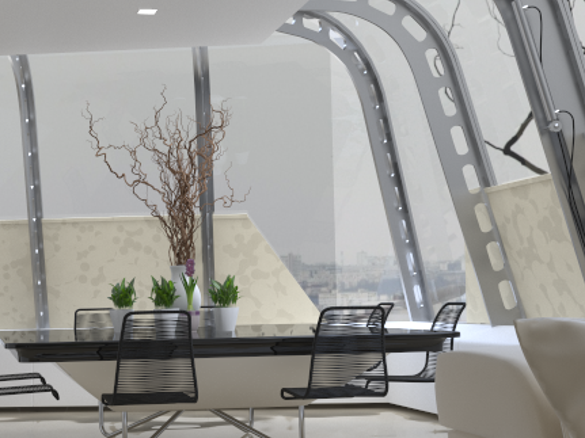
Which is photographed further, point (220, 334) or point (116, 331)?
point (116, 331)

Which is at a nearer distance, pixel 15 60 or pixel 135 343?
pixel 135 343

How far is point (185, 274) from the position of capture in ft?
26.0

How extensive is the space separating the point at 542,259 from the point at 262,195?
9.84ft

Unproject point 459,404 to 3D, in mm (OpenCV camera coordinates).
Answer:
(338, 380, 2504)

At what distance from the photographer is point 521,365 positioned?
229 cm

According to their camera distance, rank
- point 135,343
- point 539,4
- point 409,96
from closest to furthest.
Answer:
1. point 135,343
2. point 539,4
3. point 409,96

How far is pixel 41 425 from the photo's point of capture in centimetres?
928

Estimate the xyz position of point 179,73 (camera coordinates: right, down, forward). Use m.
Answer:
(-0.97, -1.25, 10.42)

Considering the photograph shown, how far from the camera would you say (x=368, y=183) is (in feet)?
35.2

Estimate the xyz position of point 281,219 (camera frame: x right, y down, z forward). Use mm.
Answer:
(-101, 1, 10789)

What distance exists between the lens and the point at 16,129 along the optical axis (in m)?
10.5

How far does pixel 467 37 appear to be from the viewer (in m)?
8.70

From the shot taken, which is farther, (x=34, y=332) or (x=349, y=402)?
(x=349, y=402)

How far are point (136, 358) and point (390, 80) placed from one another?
195 inches

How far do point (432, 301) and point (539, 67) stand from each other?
3827 mm

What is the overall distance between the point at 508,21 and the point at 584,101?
2.16ft

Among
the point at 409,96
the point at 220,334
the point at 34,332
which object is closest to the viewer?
the point at 220,334

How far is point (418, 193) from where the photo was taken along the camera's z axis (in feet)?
34.1

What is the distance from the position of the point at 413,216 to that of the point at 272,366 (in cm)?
411

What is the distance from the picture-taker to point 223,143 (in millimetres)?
10626

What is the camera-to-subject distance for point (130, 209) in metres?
10.7

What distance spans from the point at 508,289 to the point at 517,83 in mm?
1697
